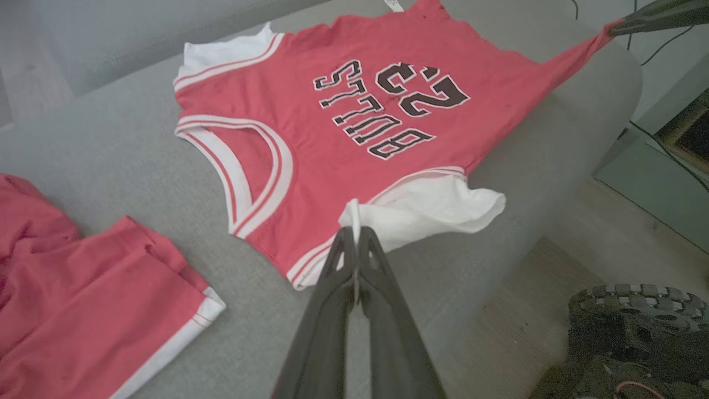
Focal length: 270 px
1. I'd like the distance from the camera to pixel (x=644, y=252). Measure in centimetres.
Roughly 68.9 centimetres from the viewpoint.
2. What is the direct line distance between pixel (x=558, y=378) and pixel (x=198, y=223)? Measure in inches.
Just about 25.8 inches.
